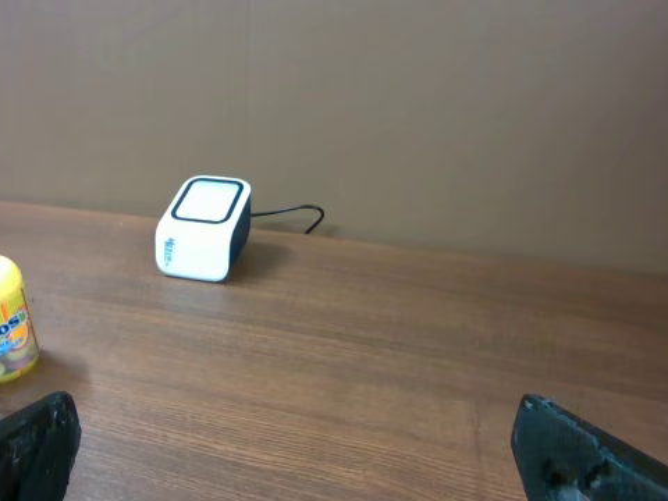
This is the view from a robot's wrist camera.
Q: Is the camera closer to point (443, 369) than to point (52, 50)? Answer yes or no.
A: yes
Q: Looking at this photo, is point (341, 137) or point (281, 468) farther from where the picture was taken?
A: Point (341, 137), it's more distant.
Q: Say whether point (112, 203) sits closer to the lens than point (554, 359) does. Answer yes or no.
A: no
Q: From this vantage point, how far off is point (622, 201), in millimeters?
A: It's about 590 mm away.
Q: Using depth, how far is point (52, 50) from point (112, 203), in millimeters?
A: Just about 232 mm.
Q: Now find how far point (341, 137) is from point (281, 468). Report lengths in millimeters.
A: Around 427 mm, point to point.
